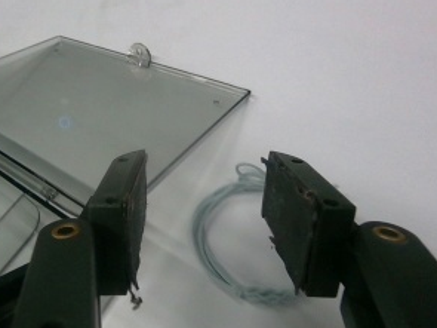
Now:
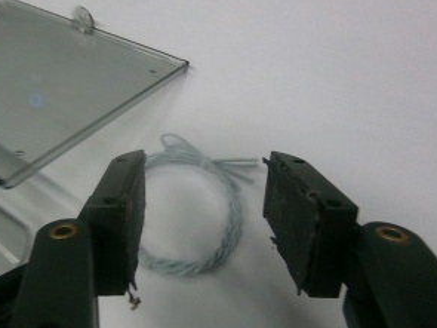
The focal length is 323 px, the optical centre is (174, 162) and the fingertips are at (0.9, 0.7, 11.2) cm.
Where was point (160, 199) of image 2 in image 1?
[242, 227]
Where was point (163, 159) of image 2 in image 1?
[240, 188]
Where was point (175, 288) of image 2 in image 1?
[267, 317]
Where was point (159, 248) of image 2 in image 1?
[246, 277]
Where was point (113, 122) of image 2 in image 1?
[190, 156]
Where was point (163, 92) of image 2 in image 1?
[229, 122]
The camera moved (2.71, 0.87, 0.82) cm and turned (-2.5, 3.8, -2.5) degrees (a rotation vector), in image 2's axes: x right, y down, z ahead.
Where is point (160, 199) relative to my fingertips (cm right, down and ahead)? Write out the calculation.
In image 1: (242, 227)
Lens distortion: small
Without the rotation = (242, 227) rotated by (2.5, -3.8, 2.5) degrees = (217, 214)
Disparity in x = 217 - 160 = 57 px
Pixels from centre = 217 - 174 = 43 px
Depth = (focal length × move right - pixels from centre × move ahead) / disparity = (323 × 2.71 - 43 × 0.82) / 57 = (875.33 - 35.26) / 57 = 840.07 / 57 = 14.7 cm
Right of the camera = (x - centre x) × depth / focal length = (160 - 174) × 14.7 / 323 = -0.6 cm
Down from the camera = (y - centre y) × depth / focal length = (199 - 162) × 14.7 / 323 = 1.7 cm
Offset = (right, down, depth) - fingertips = (-0.6, 1.7, 14.7) - (0.9, 0.7, 11.2) = (-1.5, 1.0, 3.5) cm
Is that point where the fingertips would close? no
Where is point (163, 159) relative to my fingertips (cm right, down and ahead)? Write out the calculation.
In image 1: (240, 188)
Lens distortion: small
Without the rotation = (240, 188) rotated by (2.5, -3.8, 2.5) degrees = (217, 176)
Disparity in x = 217 - 163 = 54 px
Pixels from centre = 217 - 174 = 43 px
Depth = (focal length × move right - pixels from centre × move ahead) / disparity = (323 × 2.71 - 43 × 0.82) / 54 = (875.33 - 35.26) / 54 = 840.07 / 54 = 15.6 cm
Right of the camera = (x - centre x) × depth / focal length = (163 - 174) × 15.6 / 323 = -0.5 cm
Down from the camera = (y - centre y) × depth / focal length = (159 - 162) × 15.6 / 323 = -0.1 cm
Offset = (right, down, depth) - fingertips = (-0.5, -0.1, 15.6) - (0.9, 0.7, 11.2) = (-1.4, -0.8, 4.4) cm
Is that point where the fingertips would close? no
